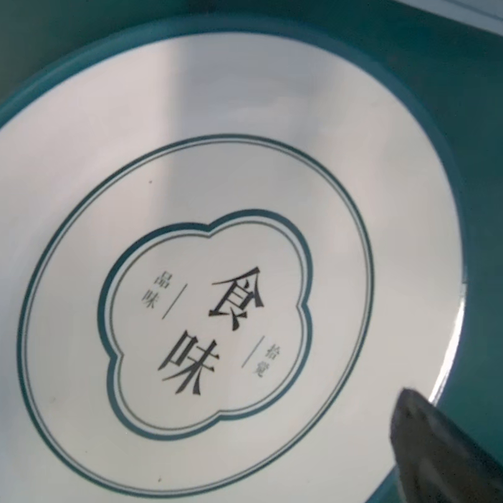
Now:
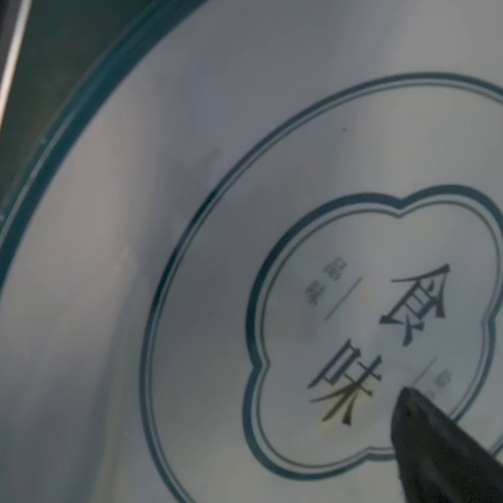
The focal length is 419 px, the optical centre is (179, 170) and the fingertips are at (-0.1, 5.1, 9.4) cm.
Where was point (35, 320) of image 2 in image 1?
out of view
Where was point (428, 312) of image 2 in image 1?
[248, 303]
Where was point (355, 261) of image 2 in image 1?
[179, 273]
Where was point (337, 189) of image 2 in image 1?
[154, 223]
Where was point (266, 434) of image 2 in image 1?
[131, 408]
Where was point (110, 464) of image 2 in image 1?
[6, 442]
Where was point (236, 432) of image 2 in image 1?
[106, 408]
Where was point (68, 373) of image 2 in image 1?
out of view
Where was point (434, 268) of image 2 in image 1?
[247, 271]
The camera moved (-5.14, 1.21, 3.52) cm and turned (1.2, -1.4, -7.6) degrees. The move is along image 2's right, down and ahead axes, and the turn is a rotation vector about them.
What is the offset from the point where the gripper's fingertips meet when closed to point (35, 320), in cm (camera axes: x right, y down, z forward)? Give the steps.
Same point in image 1: out of view, so can't triangulate
Depth by eye ≈ 9.1 cm
Right of the camera ≈ -3.1 cm
Down from the camera ≈ 3.0 cm
From the fingertips = (right, down, depth) - fingertips = (-3.1, 3.0, 9.1) - (-0.1, 5.1, 9.4) = (-3.0, -2.1, -0.3) cm
If I closed now, would that point be between the fingertips? no
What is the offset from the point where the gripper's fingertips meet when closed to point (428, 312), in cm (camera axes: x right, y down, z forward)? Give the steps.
Same point in image 1: (248, 303)
Lens distortion: small
Without the rotation = (248, 303) rotated by (-1.2, 1.4, 7.6) degrees = (240, 322)
Parallax in x = 240 - 428 = -188 px
Pixels from centre = 240 - 179 = 61 px
Depth = (focal length * move right - pixels from centre * move ahead) / parallax = (419 * (-5.14) - 61 * 3.52) / (-188) = (-2153.66 - 214.72) / (-188) = -2368.38 / (-188) = 12.6 cm
Right of the camera ≈ 7.5 cm
Down from the camera ≈ 3.9 cm
From the fingertips = (right, down, depth) - fingertips = (7.5, 3.9, 12.6) - (-0.1, 5.1, 9.4) = (7.6, -1.2, 3.2) cm
If I closed now, would that point be between the fingertips? no
